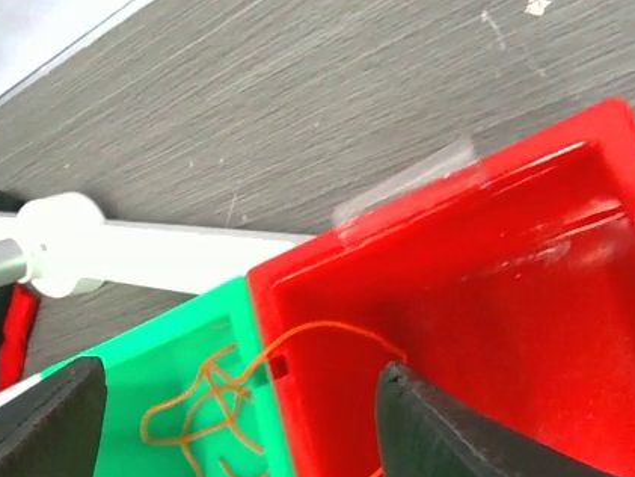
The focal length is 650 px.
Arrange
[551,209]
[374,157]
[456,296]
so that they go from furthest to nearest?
[374,157]
[456,296]
[551,209]

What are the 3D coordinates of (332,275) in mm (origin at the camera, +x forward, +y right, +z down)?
(217, 5, 12)

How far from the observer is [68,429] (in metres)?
0.113

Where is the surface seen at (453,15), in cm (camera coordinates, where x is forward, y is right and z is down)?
(28.0, 5.4, -9.0)

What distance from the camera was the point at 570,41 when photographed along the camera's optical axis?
0.254 metres

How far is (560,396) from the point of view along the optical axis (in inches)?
9.26

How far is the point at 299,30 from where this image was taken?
322 mm

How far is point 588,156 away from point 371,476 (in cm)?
12.0

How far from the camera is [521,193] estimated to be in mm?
191

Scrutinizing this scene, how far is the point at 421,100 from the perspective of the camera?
282 millimetres

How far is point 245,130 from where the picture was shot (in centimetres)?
33.2

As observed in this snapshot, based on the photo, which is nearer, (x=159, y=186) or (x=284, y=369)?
(x=284, y=369)

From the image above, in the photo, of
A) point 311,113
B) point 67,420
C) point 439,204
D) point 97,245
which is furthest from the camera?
point 97,245

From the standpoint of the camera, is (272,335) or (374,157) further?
(374,157)

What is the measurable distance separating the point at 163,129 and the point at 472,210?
0.221 metres

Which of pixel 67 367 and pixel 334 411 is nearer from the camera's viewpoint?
pixel 67 367

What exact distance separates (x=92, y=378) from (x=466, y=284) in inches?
6.46

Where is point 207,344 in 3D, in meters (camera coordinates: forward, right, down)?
(0.254, -0.044, 0.042)

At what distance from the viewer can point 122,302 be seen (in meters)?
0.365

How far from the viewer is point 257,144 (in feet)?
1.073

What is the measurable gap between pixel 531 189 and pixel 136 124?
25.6 cm

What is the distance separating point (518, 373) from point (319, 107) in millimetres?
147

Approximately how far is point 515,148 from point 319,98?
146 millimetres
